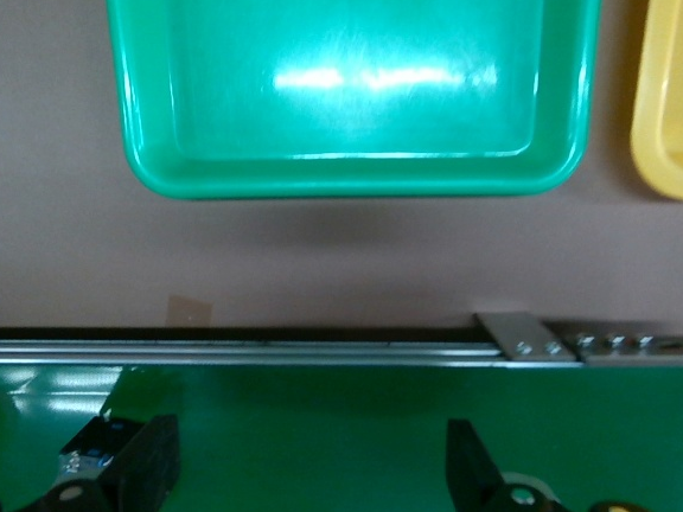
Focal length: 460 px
- How far back from the lens is point (592, 5)?
(A) 228 mm
(B) 121 mm
- A
- Along the viewing direction, how far away is point (281, 26)?
(A) 112 mm
(B) 171 mm
(C) 260 mm
- C
- How much distance lies between point (491, 190) and point (655, 501), point to point?
(A) 414 mm
(B) 279 mm
(C) 188 mm
- C
- how about point (491, 190), is it farther than 100 mm from the camera
(A) No
(B) Yes
- B
- Estimate the camera's range to point (425, 70).
(A) 260 mm
(B) 94 mm
(C) 157 mm
(D) 432 mm
- A
- Depth estimate for point (332, 440), please.
(A) 238 mm
(B) 521 mm
(C) 352 mm
- A
